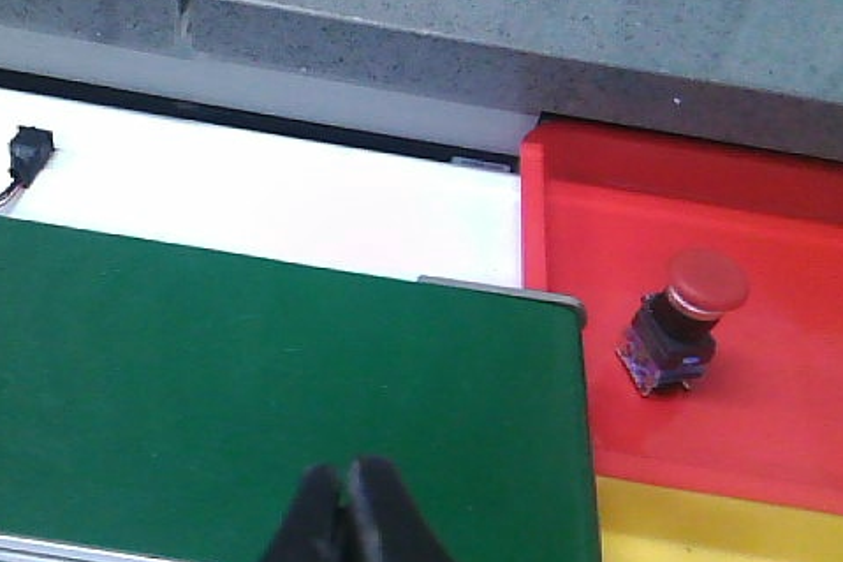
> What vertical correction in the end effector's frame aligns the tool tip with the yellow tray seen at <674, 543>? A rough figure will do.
7 inches down.
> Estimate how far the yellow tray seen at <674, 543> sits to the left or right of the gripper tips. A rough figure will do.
6 inches right.
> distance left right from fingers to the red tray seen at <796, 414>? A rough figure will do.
9 inches right.
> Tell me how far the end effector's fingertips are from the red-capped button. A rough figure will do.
13 inches.
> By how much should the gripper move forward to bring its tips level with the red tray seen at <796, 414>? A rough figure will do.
11 inches.
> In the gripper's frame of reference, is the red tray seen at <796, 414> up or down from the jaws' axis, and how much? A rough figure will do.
6 inches down.
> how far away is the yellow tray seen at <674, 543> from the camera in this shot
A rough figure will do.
15 inches.
